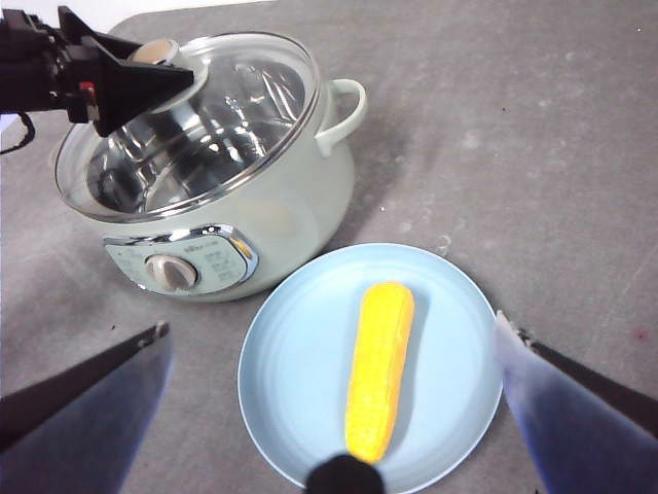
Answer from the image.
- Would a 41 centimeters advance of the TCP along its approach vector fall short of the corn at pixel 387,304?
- no
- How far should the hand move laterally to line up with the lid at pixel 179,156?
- From here, 17 centimeters left.
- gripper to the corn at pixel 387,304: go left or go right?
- Right!
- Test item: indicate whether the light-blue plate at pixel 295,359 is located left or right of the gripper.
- Should be left.
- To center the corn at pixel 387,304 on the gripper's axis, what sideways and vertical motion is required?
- Move the gripper 4 centimeters right and 9 centimeters down.
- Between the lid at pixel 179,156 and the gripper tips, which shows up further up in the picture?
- In the picture, the lid at pixel 179,156 appears further up.
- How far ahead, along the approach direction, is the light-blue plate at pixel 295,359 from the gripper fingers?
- Around 20 centimeters forward.
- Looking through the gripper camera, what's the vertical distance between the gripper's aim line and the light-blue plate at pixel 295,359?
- A correction of 15 centimeters down.
